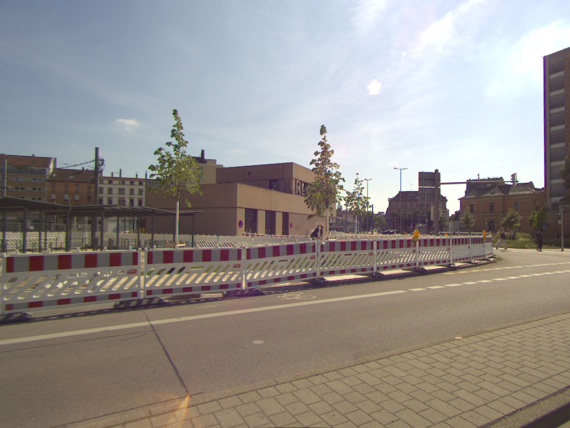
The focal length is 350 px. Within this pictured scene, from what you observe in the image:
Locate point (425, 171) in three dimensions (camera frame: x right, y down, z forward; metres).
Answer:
(11.44, -3.36, 28.13)

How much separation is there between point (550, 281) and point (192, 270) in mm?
10850

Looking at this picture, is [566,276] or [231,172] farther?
[231,172]

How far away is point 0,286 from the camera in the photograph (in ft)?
30.4

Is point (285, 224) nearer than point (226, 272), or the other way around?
point (226, 272)

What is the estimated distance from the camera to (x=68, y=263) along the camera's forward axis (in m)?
6.45

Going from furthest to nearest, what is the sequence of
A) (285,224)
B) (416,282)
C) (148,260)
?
(285,224) → (416,282) → (148,260)

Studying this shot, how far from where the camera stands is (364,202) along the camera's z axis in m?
28.2

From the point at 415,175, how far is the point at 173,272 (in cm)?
2231

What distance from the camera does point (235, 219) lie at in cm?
2525

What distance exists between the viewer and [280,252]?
28.5 feet

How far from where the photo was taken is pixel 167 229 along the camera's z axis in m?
28.1

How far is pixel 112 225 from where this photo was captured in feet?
86.2

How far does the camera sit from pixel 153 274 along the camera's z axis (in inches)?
444

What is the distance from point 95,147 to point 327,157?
739 inches

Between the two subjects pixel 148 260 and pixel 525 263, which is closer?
pixel 148 260

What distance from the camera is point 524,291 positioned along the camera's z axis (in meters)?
7.60

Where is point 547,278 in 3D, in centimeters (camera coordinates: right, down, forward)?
(725, 170, 940)

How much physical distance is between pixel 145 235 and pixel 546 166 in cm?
8227

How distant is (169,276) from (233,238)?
11.7 meters

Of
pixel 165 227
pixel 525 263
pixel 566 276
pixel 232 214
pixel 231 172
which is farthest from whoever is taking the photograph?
pixel 231 172

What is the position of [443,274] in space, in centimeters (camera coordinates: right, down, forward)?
(487, 178, 1055)

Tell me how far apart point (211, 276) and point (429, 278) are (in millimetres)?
6191
